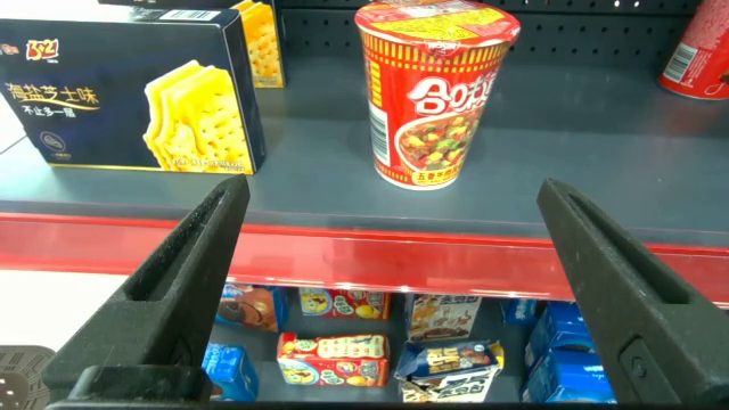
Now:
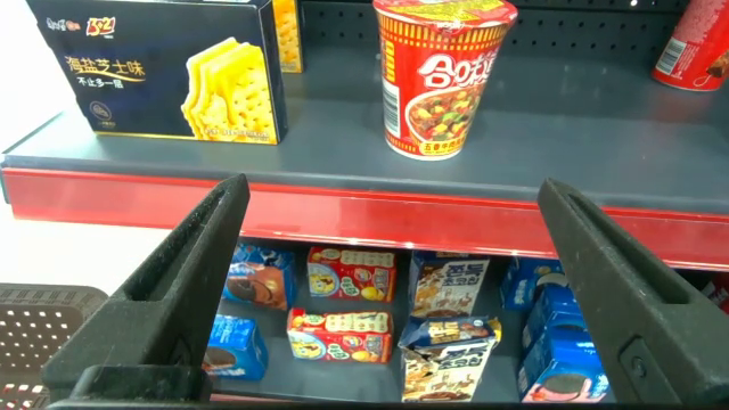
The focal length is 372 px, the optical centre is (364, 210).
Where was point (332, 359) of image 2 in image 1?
[325, 384]
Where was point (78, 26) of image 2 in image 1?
[16, 50]
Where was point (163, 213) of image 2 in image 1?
[130, 257]
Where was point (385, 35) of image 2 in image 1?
[370, 55]
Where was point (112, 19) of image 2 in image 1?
[54, 42]
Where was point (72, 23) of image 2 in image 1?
[9, 46]
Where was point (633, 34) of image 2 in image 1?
[638, 38]
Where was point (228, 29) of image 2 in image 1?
[189, 50]
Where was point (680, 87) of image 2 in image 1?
[691, 95]
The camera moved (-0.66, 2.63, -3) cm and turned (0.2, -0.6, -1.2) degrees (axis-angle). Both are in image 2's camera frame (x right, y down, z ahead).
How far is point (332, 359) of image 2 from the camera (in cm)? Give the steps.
In image 1: (325, 384)
Lens distortion: small
With the camera's turn undone = (325, 384) rotated by (-0.2, 0.6, 1.2) degrees = (325, 385)
Disparity in y = 385 − 359 = 26 px
Pixels from centre = 385 − 210 = 175 px
Depth = (focal length × move down − pixels from centre × move ahead) ÷ disparity = (372 × 2.63 − 175 × (-3)) ÷ 26 = (978.36 − (-525)) ÷ 26 = 1503.36 ÷ 26 = 57.8 cm
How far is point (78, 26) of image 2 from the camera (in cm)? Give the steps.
In image 1: (16, 50)
Lens distortion: small
With the camera's turn undone = (16, 50) rotated by (-0.2, 0.6, 1.2) degrees = (27, 46)
Disparity in x = 27 − 78 = -51 px
Pixels from centre = 27 − 364 = -337 px
Depth = (focal length × move right − pixels from centre × move ahead) ÷ disparity = (372 × (-0.66) − (-337) × (-3)) ÷ (-51) = (-245.52 − 1011) ÷ (-51) = -1256.52 ÷ (-51) = 24.6 cm
